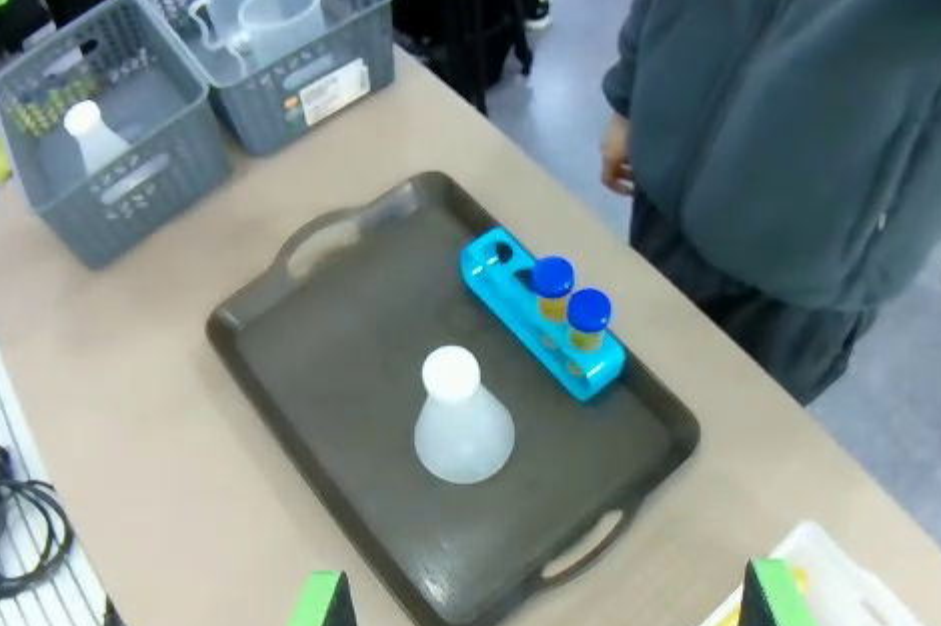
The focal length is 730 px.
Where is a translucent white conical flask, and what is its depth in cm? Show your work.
Pixel: (463, 437)
Edges: (419, 415), (509, 415)
Apparent size = 509 − 419 = 90 px
Physical size ≈ 7.2 cm
Depth = focal length × physical size ÷ apparent size = 730 × 7.2 ÷ 90 = 58.4 cm
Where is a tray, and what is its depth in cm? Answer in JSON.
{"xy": [325, 341], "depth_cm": 65.8}
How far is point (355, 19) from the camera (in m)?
0.683
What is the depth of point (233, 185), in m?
0.745
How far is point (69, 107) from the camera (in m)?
0.777
